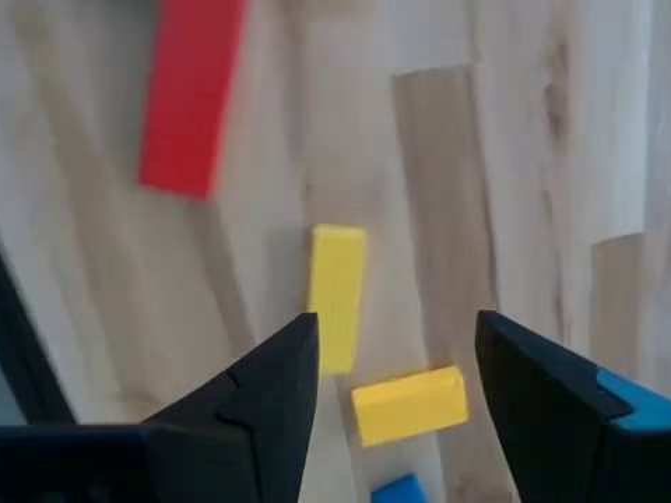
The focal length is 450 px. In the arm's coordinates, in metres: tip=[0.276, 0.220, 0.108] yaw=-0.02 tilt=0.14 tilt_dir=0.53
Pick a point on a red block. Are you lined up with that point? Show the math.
Red block: at (200, 28)
Where the gripper would land: (353, 228)
Offset right in the image ≈ -0.060 m
Offset up in the image ≈ 0.083 m
Image right, in the arm's axes = (cos(yaw), sin(yaw)) = (cos(-0.02), sin(-0.02)) = (1.000, -0.020)
Image up, in the arm's axes = (-sin(yaw), cos(yaw)) = (0.020, 1.000)
Move = offset right * image right + offset up * image up = -0.060 * (1.000, -0.020) + 0.083 * (0.020, 1.000) = (-0.058, 0.084) m
Goal = tip + move = (0.276, 0.220) + (-0.058, 0.084) = (0.218, 0.304) m
Length of the move = sqrt((-0.058)^2 + 0.084^2) = 0.102 m
Lined up (within 0.02 m)? 0.102 >= 0.02, so no
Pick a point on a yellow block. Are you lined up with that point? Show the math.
Yellow block: at (411, 405)
Where the gripper would land: (353, 228)
Offset right in the image ≈ 0.031 m
Offset up in the image ≈ -0.098 m
Image right, in the arm's axes = (cos(yaw), sin(yaw)) = (cos(-0.02), sin(-0.02)) = (1.000, -0.020)
Image up, in the arm's axes = (-sin(yaw), cos(yaw)) = (0.020, 1.000)
Move = offset right * image right + offset up * image up = 0.031 * (1.000, -0.020) + (-0.098) * (0.020, 1.000) = (0.029, -0.099) m
Goal = tip + move = (0.276, 0.220) + (0.029, -0.099) = (0.305, 0.121) m
Length of the move = sqrt(0.029^2 + (-0.099)^2) = 0.103 m
Lined up (within 0.02 m)? 0.103 >= 0.02, so no
